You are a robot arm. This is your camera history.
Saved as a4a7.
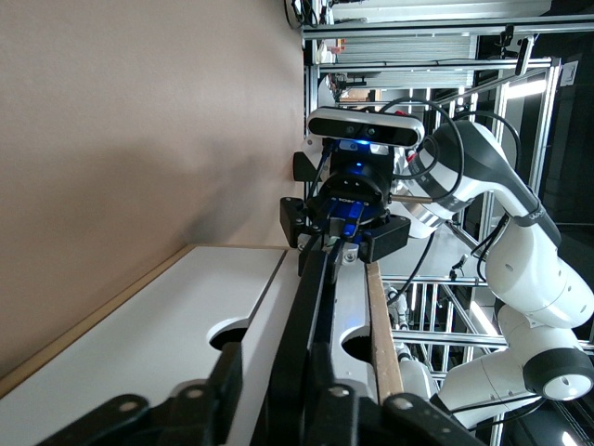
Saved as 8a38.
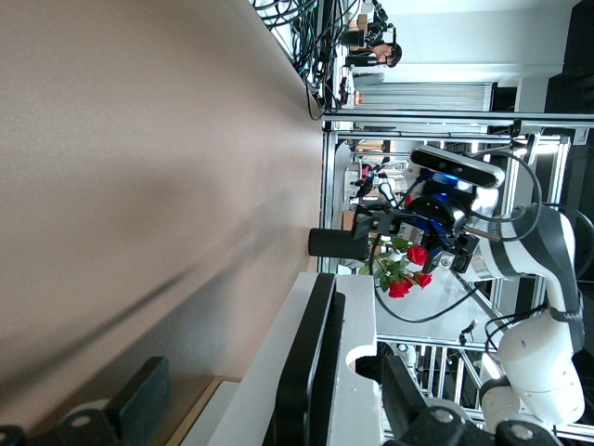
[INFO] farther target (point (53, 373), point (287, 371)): point (53, 373)
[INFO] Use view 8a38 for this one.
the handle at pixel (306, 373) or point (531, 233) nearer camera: the handle at pixel (306, 373)
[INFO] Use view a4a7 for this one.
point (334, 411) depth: 0.104 m
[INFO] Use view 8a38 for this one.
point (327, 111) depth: 1.359 m
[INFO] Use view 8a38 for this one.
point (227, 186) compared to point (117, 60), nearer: point (117, 60)
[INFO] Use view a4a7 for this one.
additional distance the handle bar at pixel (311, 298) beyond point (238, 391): 0.050 m
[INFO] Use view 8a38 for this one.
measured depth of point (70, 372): 0.220 m
